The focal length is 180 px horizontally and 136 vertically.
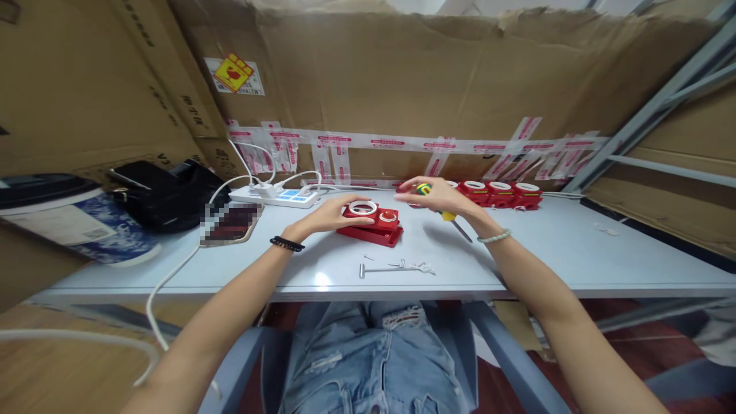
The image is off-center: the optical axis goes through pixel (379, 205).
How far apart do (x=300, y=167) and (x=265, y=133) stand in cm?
12.8

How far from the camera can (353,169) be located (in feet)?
1.733

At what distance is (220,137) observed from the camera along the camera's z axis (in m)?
0.443

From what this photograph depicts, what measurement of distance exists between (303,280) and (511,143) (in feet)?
1.985

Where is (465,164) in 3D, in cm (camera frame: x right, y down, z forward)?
(25.0, -15.6, 52.4)

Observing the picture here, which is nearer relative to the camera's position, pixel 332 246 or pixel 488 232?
pixel 488 232

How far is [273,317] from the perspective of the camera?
838 mm

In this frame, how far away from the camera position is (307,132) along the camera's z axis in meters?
0.443

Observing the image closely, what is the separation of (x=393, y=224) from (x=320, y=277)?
0.547 ft

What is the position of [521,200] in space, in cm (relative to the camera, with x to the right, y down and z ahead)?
(38.6, -1.7, 49.2)

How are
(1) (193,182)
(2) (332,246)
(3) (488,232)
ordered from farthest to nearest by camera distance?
(1) (193,182) > (2) (332,246) > (3) (488,232)

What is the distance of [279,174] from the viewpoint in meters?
0.540

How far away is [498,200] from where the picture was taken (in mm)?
501

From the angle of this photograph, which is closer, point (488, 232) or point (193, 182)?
point (488, 232)

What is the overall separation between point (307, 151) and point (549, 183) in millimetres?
766

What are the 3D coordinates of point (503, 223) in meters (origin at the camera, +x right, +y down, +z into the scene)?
(0.338, 0.063, 0.493)

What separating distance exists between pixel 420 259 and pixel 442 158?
352 mm

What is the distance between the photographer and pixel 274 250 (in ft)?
0.839

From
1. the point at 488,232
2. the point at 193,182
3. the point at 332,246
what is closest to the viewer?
the point at 488,232

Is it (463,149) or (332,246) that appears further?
(463,149)

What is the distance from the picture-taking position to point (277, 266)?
0.823 ft

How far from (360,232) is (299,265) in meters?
0.125

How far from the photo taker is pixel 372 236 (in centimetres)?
34.5
